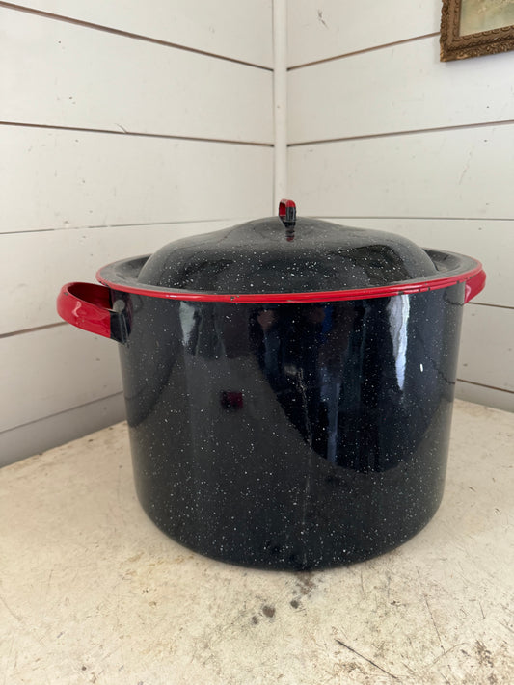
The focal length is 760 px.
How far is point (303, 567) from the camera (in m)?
0.655
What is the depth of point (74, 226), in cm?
89.7
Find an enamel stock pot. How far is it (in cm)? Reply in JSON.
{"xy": [286, 385], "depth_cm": 60.9}
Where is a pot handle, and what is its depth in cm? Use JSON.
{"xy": [93, 310], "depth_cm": 66.9}
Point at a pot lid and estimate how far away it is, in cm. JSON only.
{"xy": [284, 264], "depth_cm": 62.1}
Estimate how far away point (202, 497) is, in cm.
65.7
